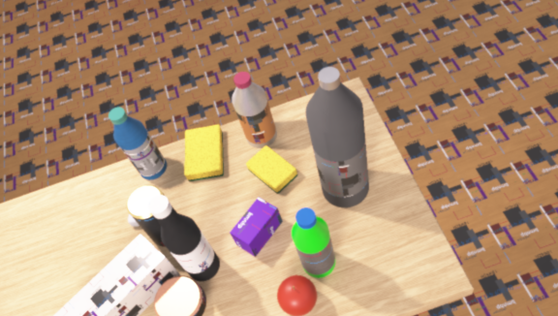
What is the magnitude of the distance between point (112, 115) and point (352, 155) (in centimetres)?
43.5

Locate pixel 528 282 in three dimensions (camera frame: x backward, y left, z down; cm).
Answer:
(-177.3, -81.7, 40.8)

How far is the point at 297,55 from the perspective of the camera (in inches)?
99.47

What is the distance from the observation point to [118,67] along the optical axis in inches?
106.18

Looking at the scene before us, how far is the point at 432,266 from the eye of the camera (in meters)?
0.910

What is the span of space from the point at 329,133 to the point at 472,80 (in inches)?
65.11

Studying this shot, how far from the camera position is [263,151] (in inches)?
42.18

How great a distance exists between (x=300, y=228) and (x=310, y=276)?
153mm

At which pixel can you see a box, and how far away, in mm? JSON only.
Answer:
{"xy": [256, 226], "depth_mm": 950}

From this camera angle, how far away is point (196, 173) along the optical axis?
107.2 centimetres

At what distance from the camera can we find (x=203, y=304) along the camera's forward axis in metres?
0.926

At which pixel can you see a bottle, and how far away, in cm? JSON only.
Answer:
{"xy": [313, 243], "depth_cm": 83.1}

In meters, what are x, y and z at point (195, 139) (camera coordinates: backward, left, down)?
(-1.119, 0.171, -0.039)

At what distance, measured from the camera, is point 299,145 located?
1095 mm

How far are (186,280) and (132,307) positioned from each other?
0.330 ft

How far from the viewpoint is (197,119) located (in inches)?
95.21
